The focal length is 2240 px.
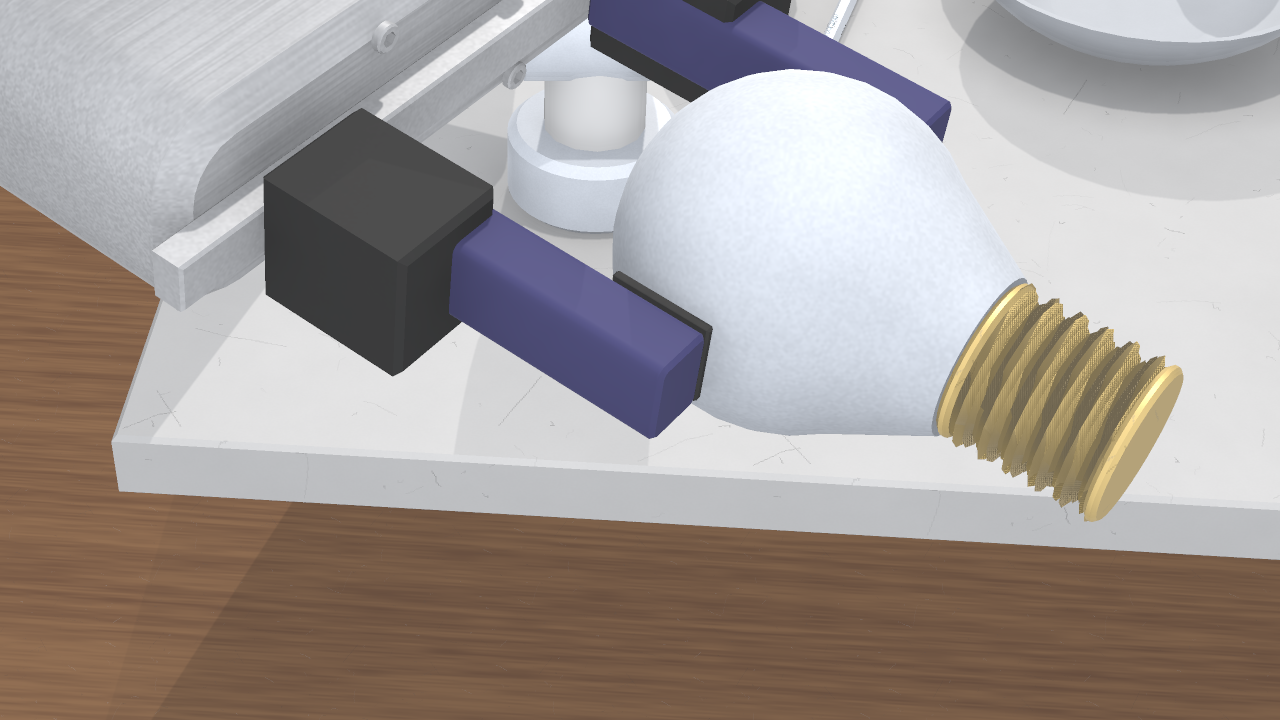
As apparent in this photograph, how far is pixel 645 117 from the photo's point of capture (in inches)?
37.98

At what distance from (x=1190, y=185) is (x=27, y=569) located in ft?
3.993

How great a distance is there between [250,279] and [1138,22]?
0.465 metres

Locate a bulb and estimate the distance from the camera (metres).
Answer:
(874, 289), 0.307 metres

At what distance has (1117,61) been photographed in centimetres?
107.0

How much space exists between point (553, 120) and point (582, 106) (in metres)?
0.020

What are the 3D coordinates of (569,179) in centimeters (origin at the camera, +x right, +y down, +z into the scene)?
(-3.0, -7.6, 94.5)

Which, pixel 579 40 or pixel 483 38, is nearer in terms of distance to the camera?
pixel 483 38

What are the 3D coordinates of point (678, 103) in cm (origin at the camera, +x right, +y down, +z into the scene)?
(1.8, -12.0, 104.8)

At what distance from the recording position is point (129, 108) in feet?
1.032

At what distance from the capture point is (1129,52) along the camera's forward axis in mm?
1042

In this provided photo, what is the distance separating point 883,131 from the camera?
1.030ft

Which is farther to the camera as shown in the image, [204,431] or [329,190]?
[204,431]

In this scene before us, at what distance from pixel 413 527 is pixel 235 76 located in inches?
65.73

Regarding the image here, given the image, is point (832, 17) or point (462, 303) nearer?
point (462, 303)

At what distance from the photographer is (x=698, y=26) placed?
359 mm

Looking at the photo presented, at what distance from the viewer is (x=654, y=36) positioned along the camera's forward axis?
367 mm

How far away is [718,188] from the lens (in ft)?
1.016
